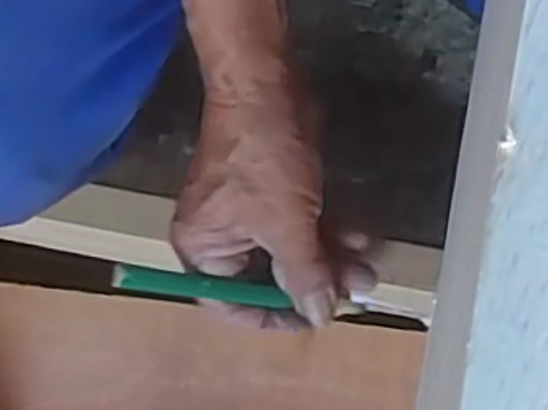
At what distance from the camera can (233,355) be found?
21.94 inches

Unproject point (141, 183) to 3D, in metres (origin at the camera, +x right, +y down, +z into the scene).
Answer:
(-0.093, -0.015, 0.664)

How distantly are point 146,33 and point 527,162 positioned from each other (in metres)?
0.378

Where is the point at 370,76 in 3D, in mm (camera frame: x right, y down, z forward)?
(71, -94, 682)

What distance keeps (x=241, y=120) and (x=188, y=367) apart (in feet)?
0.620

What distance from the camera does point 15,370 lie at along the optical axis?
1.840 ft

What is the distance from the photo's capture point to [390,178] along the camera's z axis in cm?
65.7

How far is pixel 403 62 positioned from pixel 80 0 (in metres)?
0.309

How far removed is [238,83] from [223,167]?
0.039 m

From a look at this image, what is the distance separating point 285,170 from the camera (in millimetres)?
431

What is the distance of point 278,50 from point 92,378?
239 millimetres

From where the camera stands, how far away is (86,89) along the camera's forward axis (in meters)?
0.452

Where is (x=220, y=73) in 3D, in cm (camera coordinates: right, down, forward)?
(-2.4, -6.0, 42.7)

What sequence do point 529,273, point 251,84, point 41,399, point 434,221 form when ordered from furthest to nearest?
point 434,221, point 41,399, point 251,84, point 529,273

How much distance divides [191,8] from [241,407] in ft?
0.791

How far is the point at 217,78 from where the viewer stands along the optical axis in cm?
42.8

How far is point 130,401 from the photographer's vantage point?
0.552 m

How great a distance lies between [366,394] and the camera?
0.546m

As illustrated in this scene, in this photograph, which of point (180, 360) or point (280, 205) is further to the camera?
point (180, 360)

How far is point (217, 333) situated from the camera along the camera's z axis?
1.851ft

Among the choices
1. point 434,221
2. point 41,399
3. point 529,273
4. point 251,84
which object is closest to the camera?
point 529,273

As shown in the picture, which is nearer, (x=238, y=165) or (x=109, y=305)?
(x=238, y=165)

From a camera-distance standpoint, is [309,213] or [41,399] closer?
[309,213]
